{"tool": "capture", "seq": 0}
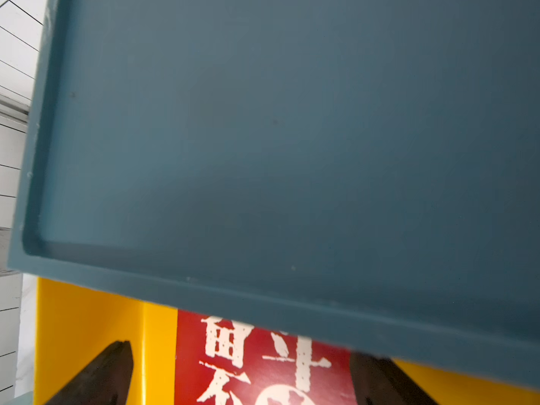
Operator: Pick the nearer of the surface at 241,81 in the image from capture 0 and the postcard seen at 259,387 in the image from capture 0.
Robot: the surface at 241,81 in the image from capture 0
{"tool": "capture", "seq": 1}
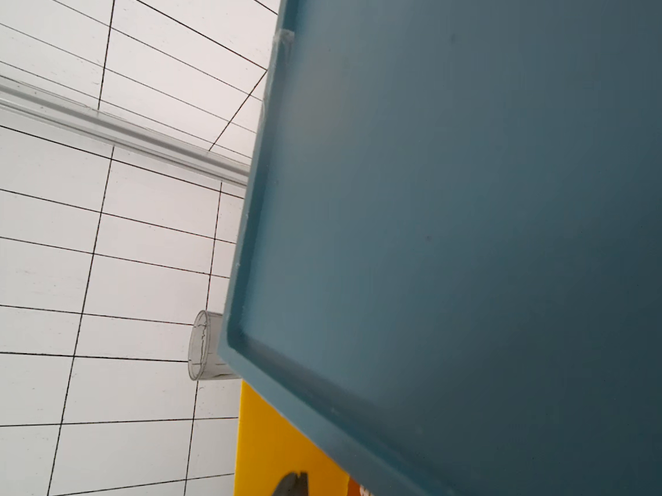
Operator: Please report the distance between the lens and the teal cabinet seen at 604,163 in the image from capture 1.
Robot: roughly 4.5 cm
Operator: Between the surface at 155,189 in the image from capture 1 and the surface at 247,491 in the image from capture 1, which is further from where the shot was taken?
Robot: the surface at 155,189 in the image from capture 1
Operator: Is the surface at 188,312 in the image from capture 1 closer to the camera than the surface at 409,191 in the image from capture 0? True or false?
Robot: false
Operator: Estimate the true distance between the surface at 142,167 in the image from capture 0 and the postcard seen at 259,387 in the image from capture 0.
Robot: roughly 11.0 cm
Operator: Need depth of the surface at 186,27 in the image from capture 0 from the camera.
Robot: roughly 8.7 cm
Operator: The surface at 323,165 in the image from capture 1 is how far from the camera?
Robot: roughly 11.2 cm
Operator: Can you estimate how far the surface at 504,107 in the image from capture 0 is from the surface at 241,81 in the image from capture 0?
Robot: roughly 5.9 cm
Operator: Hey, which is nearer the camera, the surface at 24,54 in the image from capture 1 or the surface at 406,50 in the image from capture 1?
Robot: the surface at 406,50 in the image from capture 1
